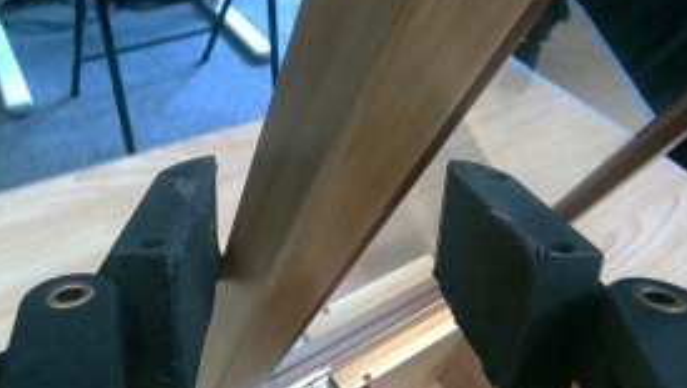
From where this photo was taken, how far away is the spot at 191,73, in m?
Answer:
1.566 m
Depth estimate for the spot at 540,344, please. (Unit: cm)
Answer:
8.1 cm
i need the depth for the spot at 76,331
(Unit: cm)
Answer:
6.1 cm
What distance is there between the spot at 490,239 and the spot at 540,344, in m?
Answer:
0.017 m
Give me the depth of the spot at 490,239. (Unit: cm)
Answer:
8.9 cm
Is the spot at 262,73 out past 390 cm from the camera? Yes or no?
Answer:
no
